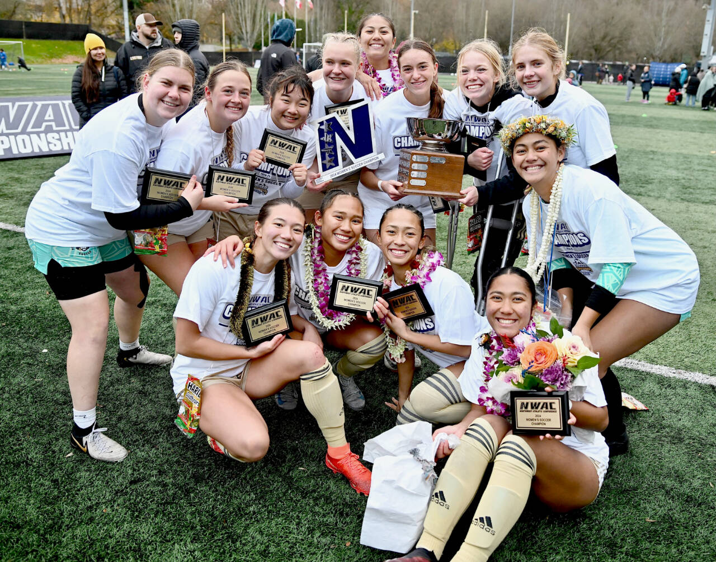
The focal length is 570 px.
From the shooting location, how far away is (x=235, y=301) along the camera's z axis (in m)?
2.84

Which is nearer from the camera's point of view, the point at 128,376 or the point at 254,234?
the point at 254,234

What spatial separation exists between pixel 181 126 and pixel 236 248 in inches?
30.8

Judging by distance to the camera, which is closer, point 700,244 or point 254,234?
point 254,234

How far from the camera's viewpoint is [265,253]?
2.91 metres

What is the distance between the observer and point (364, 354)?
324cm

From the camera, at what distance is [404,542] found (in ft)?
7.52

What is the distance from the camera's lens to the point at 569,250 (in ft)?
9.25

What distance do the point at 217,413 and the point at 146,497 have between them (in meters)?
0.48

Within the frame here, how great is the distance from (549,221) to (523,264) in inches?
132

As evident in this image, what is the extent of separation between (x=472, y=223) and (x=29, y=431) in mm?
2904

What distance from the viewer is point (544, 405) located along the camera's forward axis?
2217 millimetres

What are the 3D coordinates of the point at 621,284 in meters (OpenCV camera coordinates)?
(1.15, 0.02, 2.50)

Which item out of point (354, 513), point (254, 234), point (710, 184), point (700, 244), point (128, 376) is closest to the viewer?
point (354, 513)

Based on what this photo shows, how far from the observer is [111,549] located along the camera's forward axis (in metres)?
2.30

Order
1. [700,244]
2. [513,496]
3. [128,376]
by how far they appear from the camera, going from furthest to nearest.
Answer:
[700,244], [128,376], [513,496]

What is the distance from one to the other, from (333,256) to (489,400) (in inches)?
47.9

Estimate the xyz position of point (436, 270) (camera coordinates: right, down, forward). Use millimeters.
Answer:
(414, -55, 3043)

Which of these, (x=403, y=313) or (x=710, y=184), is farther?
(x=710, y=184)

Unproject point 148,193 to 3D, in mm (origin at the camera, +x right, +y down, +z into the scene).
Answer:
(-1028, -430, 2814)

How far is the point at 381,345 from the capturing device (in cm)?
323

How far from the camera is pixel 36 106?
951cm

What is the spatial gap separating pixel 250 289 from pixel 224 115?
0.98 metres
